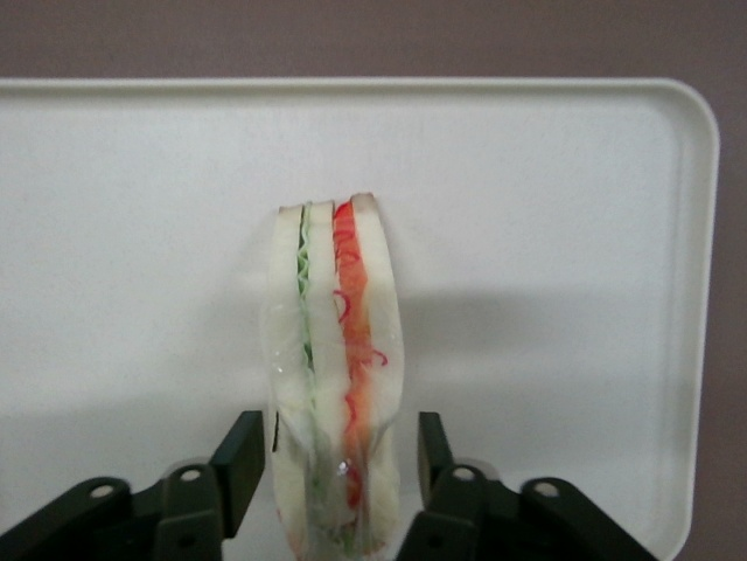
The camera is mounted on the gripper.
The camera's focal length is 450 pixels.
Query: Q: fingertip offset to the sandwich in gripper frame?
(1) 0.1in to the left, 0.9in down and 0.1in back
(2) 0.1in to the left, 0.9in up and 0.1in back
Result: (2)
